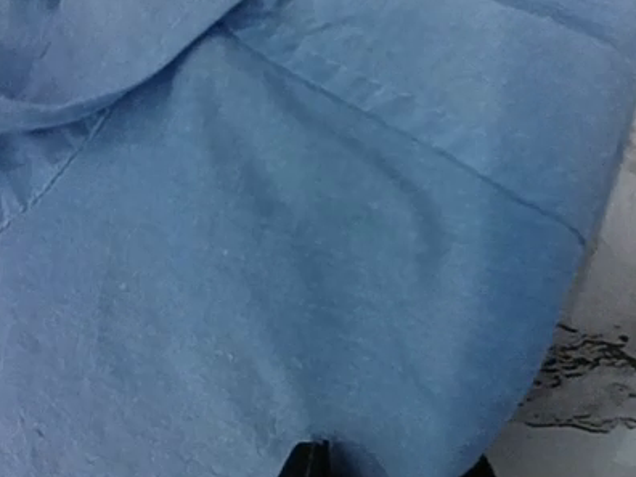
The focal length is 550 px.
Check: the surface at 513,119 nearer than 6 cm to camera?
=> nope
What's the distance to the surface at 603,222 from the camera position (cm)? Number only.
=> 9.0
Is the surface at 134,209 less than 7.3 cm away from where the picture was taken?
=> nope
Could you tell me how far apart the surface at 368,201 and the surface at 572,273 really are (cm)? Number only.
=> 3.9
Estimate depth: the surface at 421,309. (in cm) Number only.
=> 9.2
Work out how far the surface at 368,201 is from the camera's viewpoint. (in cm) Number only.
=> 9.8
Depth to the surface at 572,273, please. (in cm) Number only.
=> 9.1
